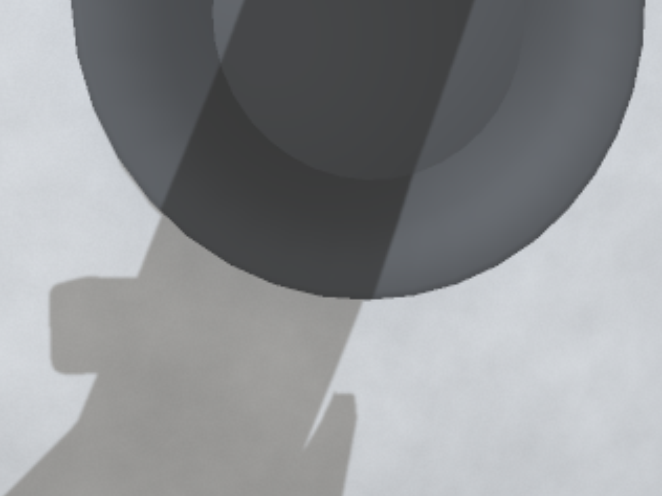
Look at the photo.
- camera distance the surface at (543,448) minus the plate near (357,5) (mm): 60
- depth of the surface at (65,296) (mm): 310
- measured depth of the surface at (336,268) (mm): 305
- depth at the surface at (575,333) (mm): 343
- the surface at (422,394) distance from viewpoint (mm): 339
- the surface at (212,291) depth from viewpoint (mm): 317
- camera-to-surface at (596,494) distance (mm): 364
